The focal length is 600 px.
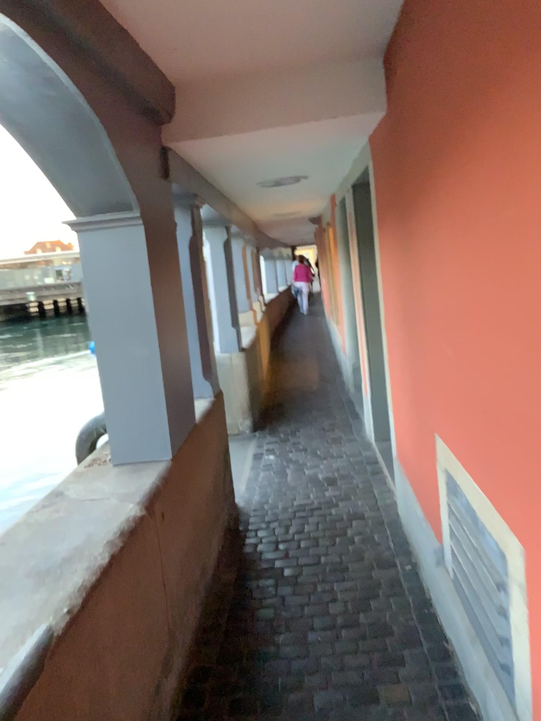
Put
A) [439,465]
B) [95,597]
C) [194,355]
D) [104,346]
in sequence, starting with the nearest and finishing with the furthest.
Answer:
[95,597] → [439,465] → [104,346] → [194,355]

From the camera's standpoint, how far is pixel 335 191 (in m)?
4.84

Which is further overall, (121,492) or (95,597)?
(121,492)

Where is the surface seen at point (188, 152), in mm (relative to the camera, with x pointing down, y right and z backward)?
(-904, -363, -2723)

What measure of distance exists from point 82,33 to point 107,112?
29 centimetres

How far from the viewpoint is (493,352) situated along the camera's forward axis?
1368mm

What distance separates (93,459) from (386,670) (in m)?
1.35

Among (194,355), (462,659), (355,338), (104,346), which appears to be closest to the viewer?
(462,659)

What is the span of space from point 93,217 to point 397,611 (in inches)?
76.1

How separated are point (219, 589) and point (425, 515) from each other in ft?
3.24

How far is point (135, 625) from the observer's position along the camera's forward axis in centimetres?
175

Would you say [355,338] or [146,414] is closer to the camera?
[146,414]

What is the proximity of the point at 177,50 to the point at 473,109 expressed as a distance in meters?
1.26

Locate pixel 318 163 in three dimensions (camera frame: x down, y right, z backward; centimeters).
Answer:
(-122, 32, -389)

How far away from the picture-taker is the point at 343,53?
2404 mm

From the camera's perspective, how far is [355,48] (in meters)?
2.35

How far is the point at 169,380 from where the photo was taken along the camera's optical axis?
241 centimetres

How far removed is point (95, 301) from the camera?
7.54 ft

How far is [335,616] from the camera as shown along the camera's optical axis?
2438mm

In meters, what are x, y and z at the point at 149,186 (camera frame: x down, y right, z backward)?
(-0.66, -0.48, -2.40)

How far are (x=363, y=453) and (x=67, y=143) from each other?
124 inches

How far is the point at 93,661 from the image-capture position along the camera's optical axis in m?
1.45

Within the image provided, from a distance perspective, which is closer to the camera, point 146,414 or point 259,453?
point 146,414
